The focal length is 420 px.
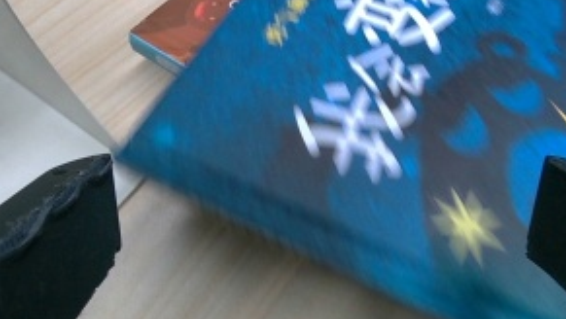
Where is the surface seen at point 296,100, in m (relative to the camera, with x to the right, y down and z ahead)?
(0.005, -0.020, 0.138)

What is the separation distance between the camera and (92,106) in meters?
0.18

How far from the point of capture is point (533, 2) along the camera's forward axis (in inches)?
6.12

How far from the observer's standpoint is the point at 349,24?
0.15 m

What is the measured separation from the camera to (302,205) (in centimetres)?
12.1

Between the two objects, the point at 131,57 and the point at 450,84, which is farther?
the point at 131,57

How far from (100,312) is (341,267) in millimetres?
85

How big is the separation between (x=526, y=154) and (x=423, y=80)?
0.127ft

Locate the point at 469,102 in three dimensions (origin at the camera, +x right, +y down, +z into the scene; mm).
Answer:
(60, -19, 135)

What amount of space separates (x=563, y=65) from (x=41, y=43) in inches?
8.74

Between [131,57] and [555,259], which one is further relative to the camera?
[131,57]

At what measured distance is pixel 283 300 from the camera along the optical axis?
14.6 cm

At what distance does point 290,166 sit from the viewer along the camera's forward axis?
5.00 inches

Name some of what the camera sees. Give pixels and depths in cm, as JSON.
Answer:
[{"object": "red-orange book", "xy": [212, 4], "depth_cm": 17.0}, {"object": "blue book", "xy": [419, 131], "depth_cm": 13.1}]

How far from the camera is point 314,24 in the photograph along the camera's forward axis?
154 mm

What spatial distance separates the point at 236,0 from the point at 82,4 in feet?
0.32

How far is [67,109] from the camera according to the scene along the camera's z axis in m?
0.17
